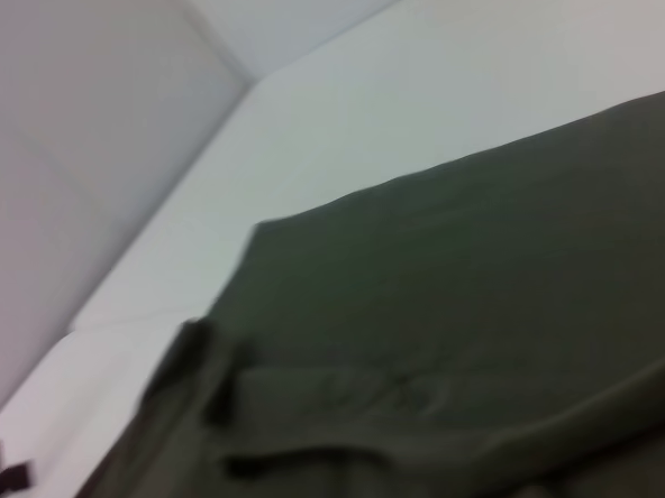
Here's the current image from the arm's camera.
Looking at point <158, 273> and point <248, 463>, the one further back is point <158, 273>.
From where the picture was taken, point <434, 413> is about 36.2cm away.
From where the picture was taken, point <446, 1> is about 88.7cm away.
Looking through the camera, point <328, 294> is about 53.2cm away.
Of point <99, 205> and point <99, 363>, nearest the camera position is point <99, 363>.
